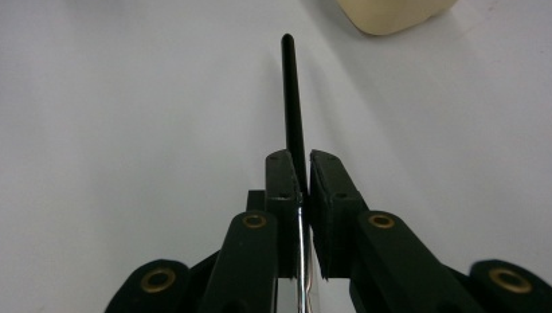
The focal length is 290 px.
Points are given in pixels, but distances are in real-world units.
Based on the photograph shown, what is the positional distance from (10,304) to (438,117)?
24.8cm

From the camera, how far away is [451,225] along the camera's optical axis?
0.157m

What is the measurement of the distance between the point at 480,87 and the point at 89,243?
0.812 feet

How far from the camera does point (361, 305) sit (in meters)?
0.067

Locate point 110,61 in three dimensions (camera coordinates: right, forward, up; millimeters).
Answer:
(-107, 187, 62)

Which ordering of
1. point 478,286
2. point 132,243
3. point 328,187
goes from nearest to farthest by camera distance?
point 478,286
point 328,187
point 132,243

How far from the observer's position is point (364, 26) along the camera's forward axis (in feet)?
0.620

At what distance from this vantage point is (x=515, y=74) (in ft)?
0.633

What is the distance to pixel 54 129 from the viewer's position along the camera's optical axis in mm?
169

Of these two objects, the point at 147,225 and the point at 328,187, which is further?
the point at 147,225

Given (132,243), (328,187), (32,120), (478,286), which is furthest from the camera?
(32,120)

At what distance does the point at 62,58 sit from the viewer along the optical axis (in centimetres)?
18.6

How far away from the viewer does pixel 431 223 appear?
15.7 cm

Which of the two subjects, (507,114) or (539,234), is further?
(507,114)

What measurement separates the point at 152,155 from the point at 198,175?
0.096 ft

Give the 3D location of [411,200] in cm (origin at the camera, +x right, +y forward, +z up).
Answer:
(7.5, 16.1, -2.4)

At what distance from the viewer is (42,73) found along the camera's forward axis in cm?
18.2

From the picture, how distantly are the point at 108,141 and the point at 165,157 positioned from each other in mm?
36

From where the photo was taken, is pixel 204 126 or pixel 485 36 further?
pixel 485 36

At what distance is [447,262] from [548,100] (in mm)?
130

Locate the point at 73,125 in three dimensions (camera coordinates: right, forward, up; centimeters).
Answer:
(-11.9, 17.0, 1.8)

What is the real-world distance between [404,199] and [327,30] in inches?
4.85

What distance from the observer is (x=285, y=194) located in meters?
0.076
